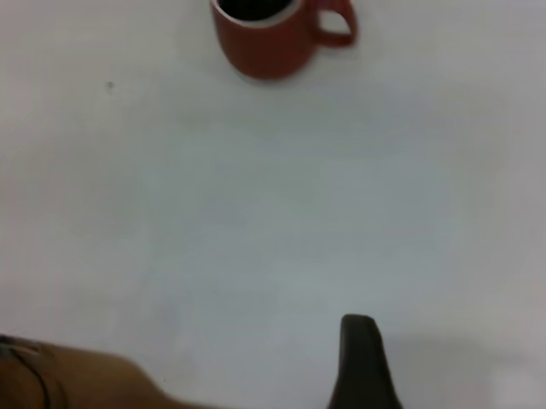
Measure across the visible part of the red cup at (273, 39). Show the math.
Physical size ≈ 12.8 cm
Opposite edges: (219, 39), (356, 39)
Size in pixels = 356 - 219 = 137 px
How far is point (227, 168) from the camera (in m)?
0.466
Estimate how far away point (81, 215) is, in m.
0.468
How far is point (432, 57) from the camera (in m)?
0.472
